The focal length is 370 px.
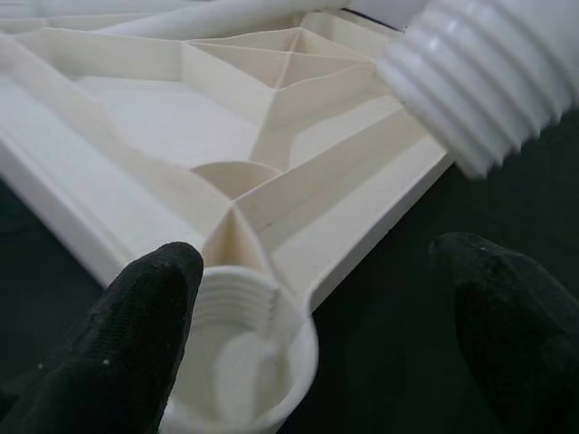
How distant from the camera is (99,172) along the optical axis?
7.68 inches

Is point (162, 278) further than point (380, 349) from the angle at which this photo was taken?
No

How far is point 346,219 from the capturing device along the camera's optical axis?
0.213m

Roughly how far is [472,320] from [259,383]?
8.5 centimetres

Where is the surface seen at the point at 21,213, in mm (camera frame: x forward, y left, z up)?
(204, 151, 3)

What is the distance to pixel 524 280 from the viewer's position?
6.9 centimetres

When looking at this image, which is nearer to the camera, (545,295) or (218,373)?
(545,295)

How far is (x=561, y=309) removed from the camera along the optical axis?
0.063 m

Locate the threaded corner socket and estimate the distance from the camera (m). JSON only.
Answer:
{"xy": [240, 361], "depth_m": 0.140}

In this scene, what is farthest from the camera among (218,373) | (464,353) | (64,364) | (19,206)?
(19,206)

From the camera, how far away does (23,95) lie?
0.231m

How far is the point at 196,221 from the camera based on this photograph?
17.5 centimetres

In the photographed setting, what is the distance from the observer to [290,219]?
204mm

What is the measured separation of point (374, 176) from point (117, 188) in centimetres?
15.9

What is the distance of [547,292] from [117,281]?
8.1 cm

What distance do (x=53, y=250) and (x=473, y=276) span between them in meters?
0.199

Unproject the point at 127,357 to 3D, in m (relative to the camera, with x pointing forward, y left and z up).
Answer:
(0.060, 0.027, -0.023)

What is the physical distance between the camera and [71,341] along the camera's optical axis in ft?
0.200
